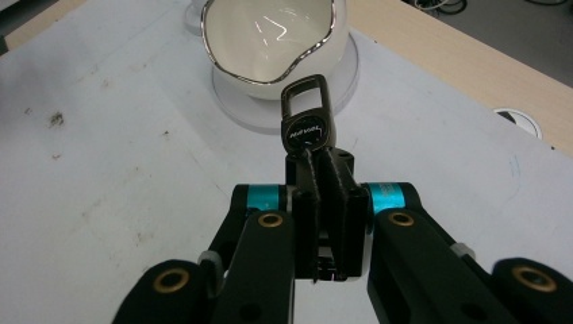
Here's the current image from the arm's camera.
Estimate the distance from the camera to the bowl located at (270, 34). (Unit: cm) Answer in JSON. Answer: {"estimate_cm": 31.9}
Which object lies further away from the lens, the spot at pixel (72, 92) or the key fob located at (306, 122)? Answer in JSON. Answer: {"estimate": "spot at pixel (72, 92)"}
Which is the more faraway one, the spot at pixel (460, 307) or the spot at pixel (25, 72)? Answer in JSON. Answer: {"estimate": "spot at pixel (25, 72)"}
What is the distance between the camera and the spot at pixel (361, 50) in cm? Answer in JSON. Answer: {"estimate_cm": 33.8}
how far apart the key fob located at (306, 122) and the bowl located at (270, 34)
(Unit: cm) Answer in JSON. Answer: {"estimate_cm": 22.6}
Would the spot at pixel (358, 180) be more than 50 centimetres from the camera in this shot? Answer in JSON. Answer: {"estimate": false}
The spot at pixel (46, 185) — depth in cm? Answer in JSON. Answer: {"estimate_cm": 32.7}
